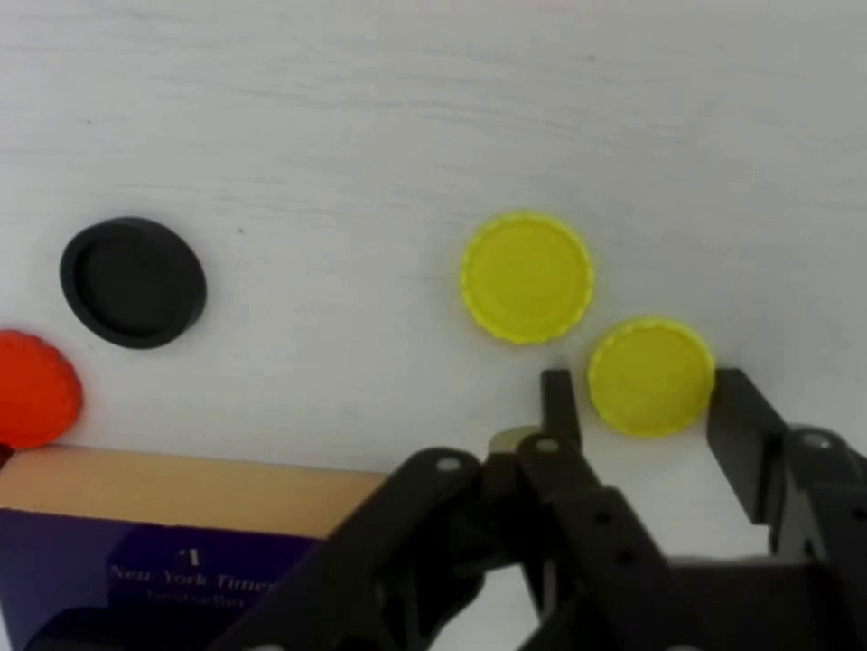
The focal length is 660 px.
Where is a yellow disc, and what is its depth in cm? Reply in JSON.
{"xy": [650, 376], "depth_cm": 16.2}
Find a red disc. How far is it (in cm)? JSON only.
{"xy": [14, 390], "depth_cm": 17.0}
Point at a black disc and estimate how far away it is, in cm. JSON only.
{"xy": [133, 282], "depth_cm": 15.9}
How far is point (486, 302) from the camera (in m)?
0.156
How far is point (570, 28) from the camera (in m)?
0.139
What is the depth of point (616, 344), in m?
0.159
